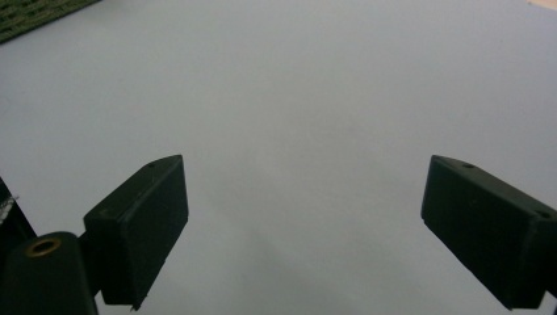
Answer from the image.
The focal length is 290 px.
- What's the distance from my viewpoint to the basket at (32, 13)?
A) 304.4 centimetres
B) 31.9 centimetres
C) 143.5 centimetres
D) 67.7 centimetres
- B) 31.9 centimetres
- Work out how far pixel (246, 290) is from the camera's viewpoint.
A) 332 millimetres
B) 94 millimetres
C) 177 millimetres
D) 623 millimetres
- C) 177 millimetres
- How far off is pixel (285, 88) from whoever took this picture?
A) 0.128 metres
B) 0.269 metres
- B) 0.269 metres
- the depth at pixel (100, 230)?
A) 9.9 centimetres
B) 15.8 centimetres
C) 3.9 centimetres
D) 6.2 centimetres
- D) 6.2 centimetres
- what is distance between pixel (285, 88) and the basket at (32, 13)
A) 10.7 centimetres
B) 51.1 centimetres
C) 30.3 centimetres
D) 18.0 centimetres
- C) 30.3 centimetres
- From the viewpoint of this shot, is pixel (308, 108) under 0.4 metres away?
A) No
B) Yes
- B) Yes
